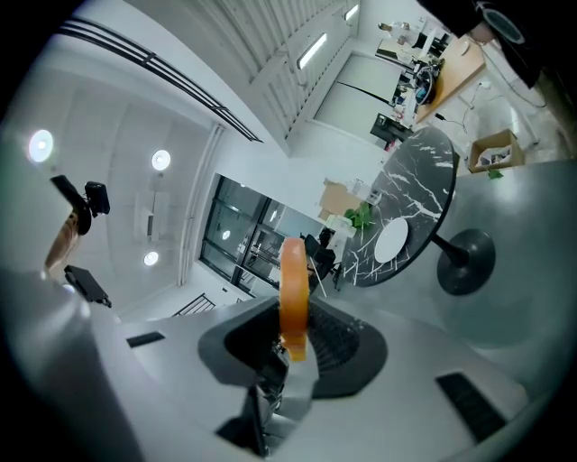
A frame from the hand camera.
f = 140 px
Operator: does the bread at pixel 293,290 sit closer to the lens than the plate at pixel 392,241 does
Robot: Yes
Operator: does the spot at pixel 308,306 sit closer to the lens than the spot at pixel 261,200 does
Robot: Yes
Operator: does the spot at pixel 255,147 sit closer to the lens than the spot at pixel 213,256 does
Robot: Yes
